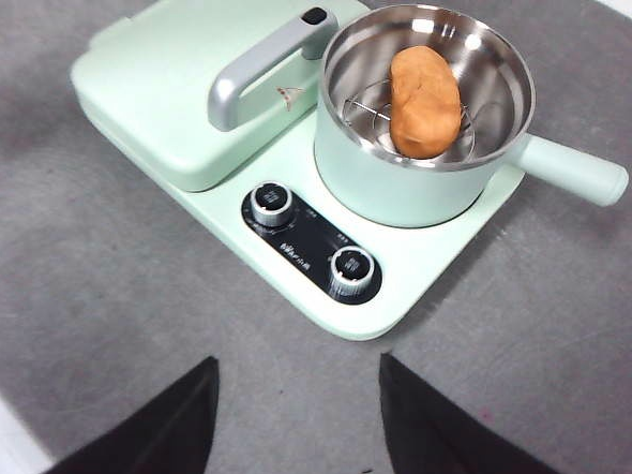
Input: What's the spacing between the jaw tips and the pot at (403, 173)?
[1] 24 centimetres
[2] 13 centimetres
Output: 1
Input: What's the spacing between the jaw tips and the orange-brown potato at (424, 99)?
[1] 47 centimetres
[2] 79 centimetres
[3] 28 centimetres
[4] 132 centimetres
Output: 3
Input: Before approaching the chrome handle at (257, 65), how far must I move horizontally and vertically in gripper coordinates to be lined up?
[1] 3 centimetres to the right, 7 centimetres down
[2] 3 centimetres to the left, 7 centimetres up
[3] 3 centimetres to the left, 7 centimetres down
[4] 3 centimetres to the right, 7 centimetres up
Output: 2
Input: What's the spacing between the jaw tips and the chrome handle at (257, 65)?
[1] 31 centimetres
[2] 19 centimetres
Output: 1
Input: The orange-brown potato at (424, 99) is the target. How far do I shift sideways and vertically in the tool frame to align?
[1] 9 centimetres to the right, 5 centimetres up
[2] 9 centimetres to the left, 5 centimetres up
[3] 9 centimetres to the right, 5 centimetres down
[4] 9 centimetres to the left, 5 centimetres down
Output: 1
